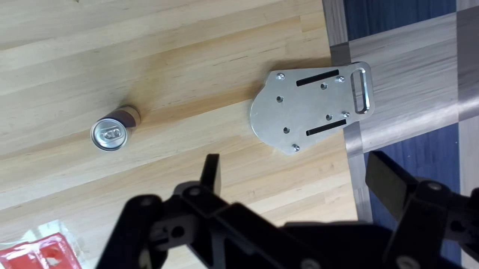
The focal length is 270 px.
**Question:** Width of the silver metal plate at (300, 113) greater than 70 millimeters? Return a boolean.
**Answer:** True

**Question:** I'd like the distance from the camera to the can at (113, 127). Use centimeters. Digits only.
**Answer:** 41

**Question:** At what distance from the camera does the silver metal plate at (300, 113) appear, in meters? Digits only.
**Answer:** 0.58

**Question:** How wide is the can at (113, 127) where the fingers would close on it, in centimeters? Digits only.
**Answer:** 5

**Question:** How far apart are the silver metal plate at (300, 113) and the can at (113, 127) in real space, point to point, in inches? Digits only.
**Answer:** 14

